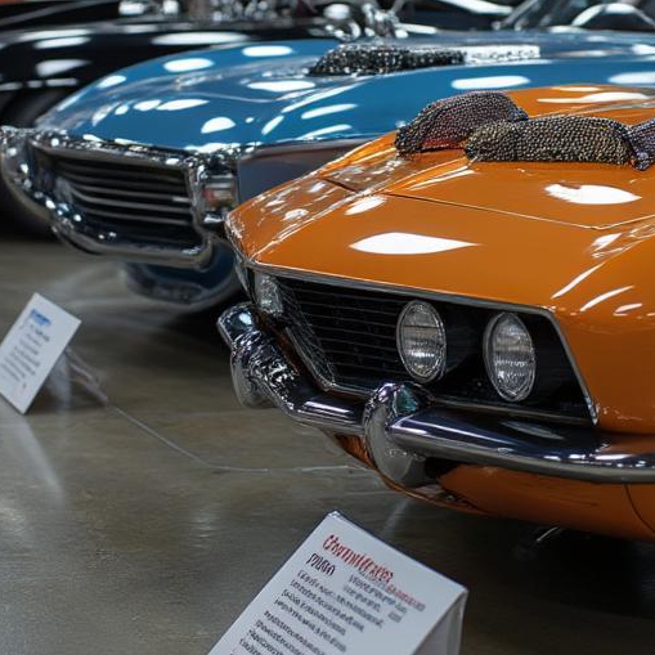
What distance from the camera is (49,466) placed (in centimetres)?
454

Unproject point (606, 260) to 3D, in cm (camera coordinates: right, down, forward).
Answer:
(44, -11, 301)

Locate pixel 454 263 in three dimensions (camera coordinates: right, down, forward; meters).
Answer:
(0.21, -0.11, 3.17)

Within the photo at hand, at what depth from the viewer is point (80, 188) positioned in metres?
5.75

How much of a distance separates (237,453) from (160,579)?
974mm

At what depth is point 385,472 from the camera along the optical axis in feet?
10.6

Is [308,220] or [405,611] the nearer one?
[405,611]

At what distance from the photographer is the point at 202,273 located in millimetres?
5914

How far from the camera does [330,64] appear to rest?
224 inches

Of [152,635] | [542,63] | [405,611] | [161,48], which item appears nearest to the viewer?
[405,611]

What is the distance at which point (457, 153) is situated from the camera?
3745 mm

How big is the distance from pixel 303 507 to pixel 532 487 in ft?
3.76

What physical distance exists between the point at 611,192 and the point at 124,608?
1185mm

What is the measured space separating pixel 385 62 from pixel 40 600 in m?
2.53

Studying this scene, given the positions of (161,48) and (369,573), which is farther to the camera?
(161,48)

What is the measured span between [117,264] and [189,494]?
310 centimetres

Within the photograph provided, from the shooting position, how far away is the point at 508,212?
10.7 feet

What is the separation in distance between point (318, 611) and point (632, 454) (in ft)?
1.82

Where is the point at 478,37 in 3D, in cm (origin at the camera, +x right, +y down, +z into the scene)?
(49, -93, 603)

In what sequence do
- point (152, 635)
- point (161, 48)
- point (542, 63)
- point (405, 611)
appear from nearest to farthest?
point (405, 611), point (152, 635), point (542, 63), point (161, 48)

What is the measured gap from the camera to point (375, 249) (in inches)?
131

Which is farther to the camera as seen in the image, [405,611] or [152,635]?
[152,635]

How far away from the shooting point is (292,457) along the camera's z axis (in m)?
4.62
